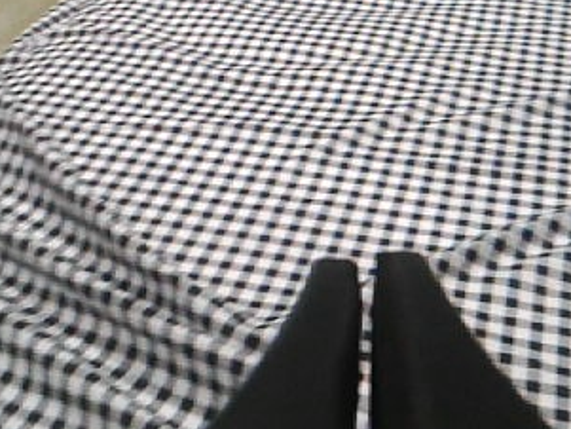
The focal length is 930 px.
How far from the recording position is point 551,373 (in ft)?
2.238

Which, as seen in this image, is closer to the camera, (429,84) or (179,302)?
(179,302)

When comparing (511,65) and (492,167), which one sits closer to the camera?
(492,167)

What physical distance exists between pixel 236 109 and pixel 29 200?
0.243 meters

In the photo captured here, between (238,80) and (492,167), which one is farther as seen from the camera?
(238,80)

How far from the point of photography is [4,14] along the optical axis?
2514 millimetres

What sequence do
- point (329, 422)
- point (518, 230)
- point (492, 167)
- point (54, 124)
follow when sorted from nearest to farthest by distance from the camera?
1. point (329, 422)
2. point (518, 230)
3. point (492, 167)
4. point (54, 124)

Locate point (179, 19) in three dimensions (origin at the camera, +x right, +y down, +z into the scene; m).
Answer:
(-0.138, -0.250, 1.204)

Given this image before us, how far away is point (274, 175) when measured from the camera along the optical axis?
0.905 metres

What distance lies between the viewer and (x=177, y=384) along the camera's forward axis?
27.05 inches

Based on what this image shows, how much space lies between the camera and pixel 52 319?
0.748 meters

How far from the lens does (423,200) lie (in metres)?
0.857

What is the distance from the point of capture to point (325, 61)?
108.5 cm

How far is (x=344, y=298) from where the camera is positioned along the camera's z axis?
0.105 m

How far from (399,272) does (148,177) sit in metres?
0.817

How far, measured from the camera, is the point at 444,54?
1.086 m

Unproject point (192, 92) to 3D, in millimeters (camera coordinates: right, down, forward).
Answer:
(-104, -136, 1050)

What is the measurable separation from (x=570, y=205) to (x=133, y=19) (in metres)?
0.638

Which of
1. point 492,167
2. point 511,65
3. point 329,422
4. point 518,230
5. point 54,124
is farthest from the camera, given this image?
point 511,65

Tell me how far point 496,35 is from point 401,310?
1.068 m

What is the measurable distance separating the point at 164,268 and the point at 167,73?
1.239ft

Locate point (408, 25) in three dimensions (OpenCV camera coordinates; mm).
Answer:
(155, -236, 1155)

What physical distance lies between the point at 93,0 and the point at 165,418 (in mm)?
759
